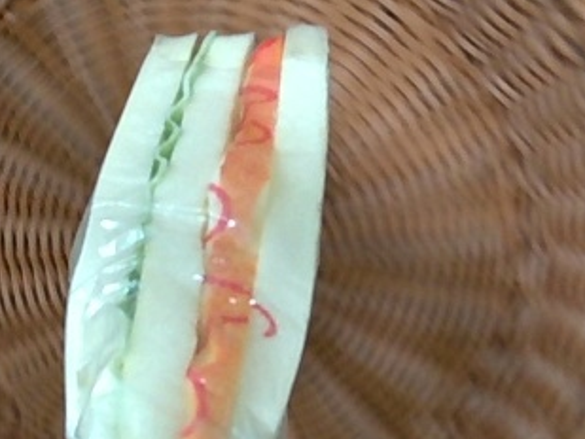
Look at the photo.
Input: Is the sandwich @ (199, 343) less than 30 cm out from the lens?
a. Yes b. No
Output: a.
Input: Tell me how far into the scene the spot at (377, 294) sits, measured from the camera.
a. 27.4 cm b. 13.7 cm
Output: a.
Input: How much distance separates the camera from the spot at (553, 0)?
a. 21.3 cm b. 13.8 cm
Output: a.
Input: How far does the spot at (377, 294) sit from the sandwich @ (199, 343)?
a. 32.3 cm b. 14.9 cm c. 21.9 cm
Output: b.
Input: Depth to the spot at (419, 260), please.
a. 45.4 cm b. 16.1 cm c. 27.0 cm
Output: c.
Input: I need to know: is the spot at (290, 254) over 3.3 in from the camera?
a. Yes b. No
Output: a.
